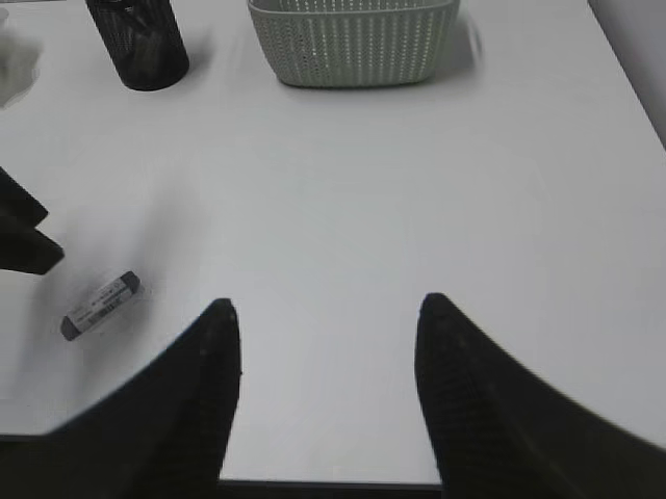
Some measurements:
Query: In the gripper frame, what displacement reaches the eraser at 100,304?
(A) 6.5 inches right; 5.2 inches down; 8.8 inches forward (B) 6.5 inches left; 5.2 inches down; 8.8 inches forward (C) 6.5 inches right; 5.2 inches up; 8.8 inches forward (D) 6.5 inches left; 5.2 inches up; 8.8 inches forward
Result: B
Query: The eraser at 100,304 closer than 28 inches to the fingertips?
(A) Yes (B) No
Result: A
